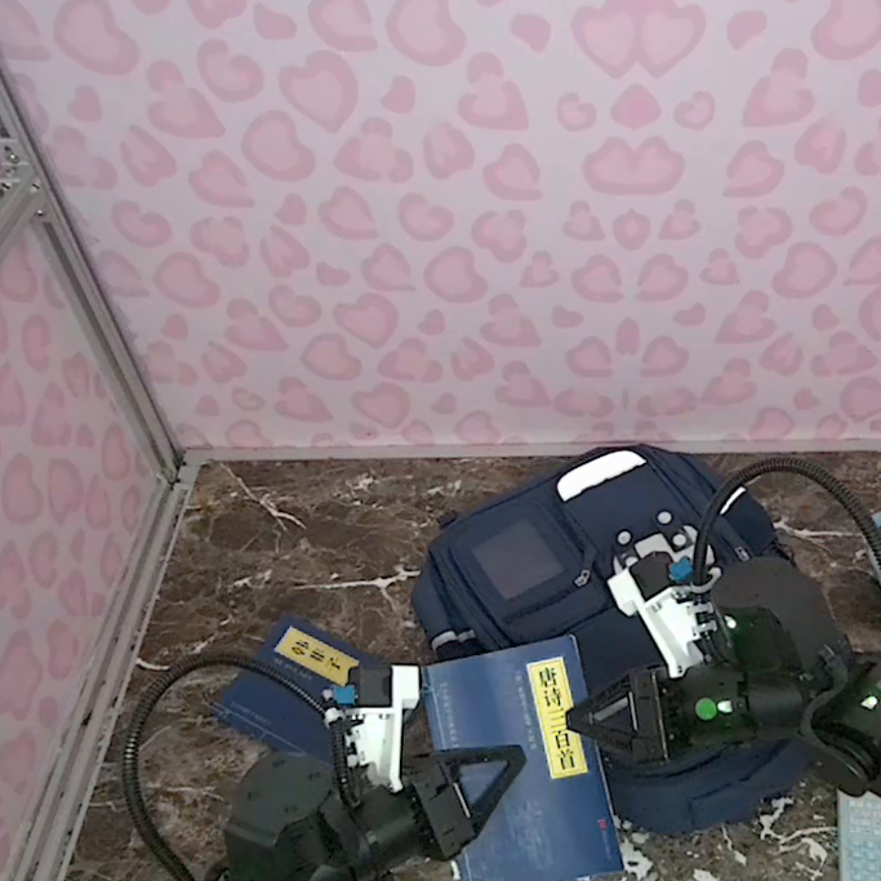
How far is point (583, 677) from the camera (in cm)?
75.7
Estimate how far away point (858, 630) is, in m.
1.056
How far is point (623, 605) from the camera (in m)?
0.721
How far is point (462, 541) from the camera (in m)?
1.066
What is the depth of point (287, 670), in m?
1.018
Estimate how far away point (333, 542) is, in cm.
114.5
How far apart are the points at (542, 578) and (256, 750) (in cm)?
34.0
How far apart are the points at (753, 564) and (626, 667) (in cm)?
12.9
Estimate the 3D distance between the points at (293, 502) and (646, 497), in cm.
43.9
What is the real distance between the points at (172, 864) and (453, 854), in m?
0.182
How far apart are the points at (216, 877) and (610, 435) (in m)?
0.779
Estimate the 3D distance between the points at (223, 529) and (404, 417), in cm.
26.0
